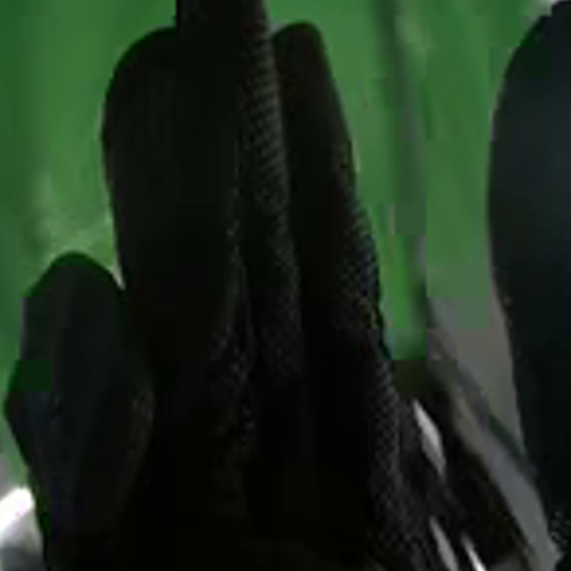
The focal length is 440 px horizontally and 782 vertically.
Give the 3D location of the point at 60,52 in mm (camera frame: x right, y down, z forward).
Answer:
(-663, -386, 1256)

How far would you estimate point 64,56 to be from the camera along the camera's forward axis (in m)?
1.261

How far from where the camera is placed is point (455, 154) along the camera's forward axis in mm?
1491

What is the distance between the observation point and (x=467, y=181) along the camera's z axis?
151.9cm

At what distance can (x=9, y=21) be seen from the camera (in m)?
1.205

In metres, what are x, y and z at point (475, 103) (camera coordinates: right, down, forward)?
(0.587, -0.318, 1.460)

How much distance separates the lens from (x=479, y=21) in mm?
1404

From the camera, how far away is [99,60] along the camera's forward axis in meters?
1.286

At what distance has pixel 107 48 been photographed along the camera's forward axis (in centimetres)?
128.9

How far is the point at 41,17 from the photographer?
4.016 feet

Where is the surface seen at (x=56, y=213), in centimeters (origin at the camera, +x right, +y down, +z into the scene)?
(-71.9, -12.8, 132.7)

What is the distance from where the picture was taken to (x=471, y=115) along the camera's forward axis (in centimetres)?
146.7
